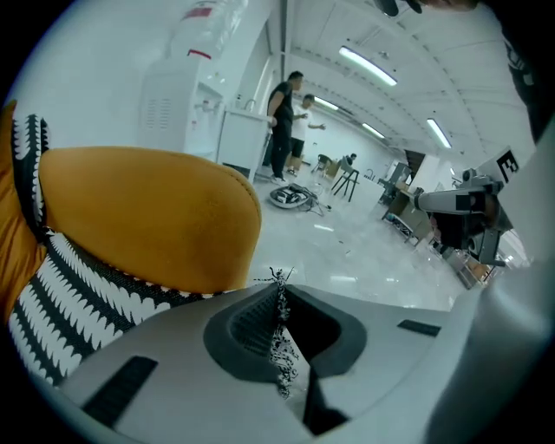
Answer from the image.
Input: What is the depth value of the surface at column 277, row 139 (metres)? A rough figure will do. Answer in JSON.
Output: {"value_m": 1.53}
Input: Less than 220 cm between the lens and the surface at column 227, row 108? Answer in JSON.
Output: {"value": true}
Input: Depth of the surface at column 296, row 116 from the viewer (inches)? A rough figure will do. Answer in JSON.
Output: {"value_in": 71}
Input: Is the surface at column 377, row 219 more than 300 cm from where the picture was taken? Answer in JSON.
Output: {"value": false}
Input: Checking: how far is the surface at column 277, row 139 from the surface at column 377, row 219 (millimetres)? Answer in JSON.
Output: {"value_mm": 2239}
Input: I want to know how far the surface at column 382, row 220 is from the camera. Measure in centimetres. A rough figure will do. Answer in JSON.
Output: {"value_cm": 221}
